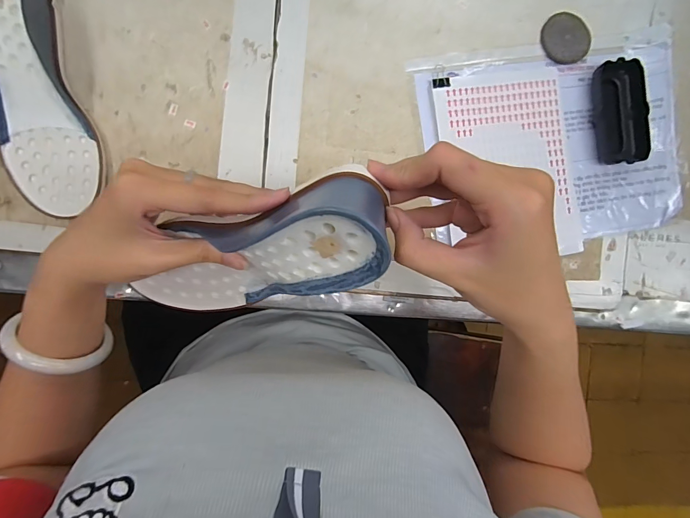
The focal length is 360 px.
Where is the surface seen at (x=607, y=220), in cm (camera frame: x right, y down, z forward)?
(30.5, -4.5, 42.4)

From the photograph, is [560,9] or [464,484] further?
[560,9]

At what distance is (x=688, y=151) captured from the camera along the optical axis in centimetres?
44.8

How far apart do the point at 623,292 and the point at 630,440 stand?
1.41 metres

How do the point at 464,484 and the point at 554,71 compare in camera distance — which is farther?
the point at 554,71

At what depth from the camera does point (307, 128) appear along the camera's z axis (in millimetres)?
392

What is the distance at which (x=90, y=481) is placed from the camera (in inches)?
7.51

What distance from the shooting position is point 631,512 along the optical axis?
1.40 metres

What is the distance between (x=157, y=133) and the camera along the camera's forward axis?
0.38 meters

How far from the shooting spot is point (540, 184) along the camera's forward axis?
0.603ft

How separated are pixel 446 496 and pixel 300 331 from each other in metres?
0.26

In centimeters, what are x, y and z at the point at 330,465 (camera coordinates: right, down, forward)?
(-0.8, 11.3, 19.9)

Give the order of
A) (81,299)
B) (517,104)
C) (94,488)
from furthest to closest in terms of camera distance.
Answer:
(517,104) → (81,299) → (94,488)

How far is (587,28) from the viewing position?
0.41 meters

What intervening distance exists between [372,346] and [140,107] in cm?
37.5

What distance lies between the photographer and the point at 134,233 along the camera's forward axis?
0.750 feet

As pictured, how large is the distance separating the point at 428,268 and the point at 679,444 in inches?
68.34

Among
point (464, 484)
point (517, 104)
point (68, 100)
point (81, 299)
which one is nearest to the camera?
point (464, 484)

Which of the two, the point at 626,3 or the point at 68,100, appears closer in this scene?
the point at 68,100

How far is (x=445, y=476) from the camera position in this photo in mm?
213

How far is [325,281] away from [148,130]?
0.28 metres

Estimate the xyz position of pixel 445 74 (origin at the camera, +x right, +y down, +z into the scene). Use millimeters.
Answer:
(110, -202, 398)

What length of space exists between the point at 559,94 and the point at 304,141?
292 mm
